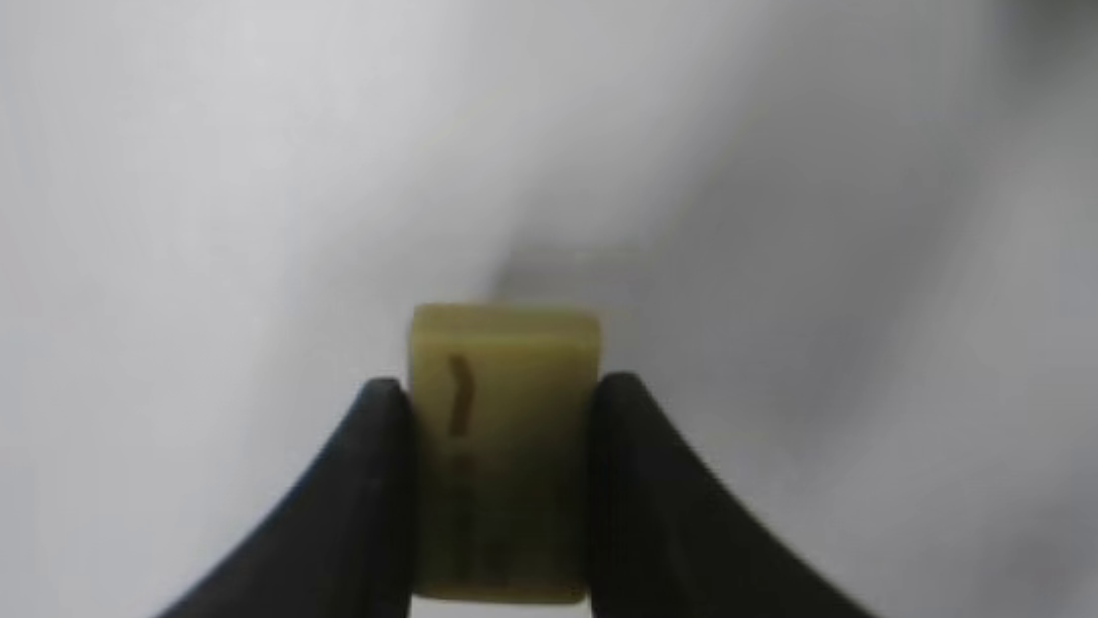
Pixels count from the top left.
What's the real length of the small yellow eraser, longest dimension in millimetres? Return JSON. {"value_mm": 33}
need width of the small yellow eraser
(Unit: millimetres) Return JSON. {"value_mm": 18}
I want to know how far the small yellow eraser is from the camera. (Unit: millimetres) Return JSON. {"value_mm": 106}
